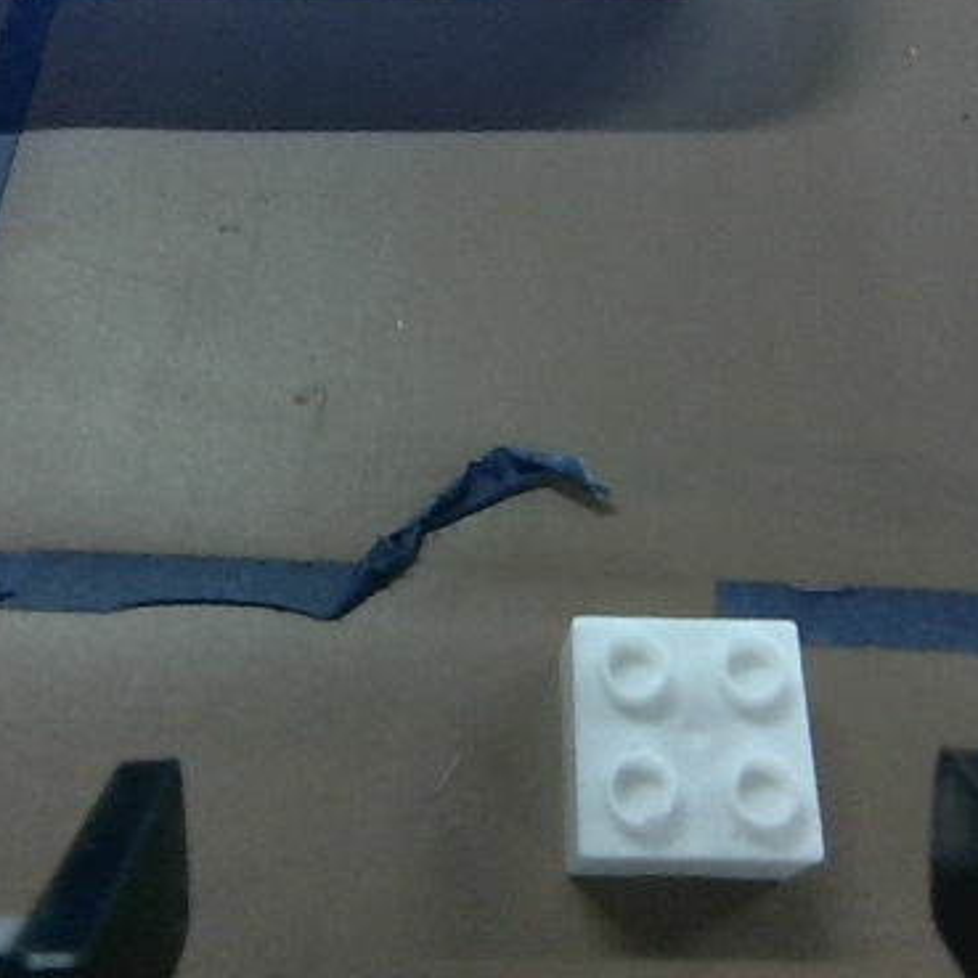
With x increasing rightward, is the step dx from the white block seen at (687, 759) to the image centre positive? no
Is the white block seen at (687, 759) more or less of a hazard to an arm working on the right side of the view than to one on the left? more
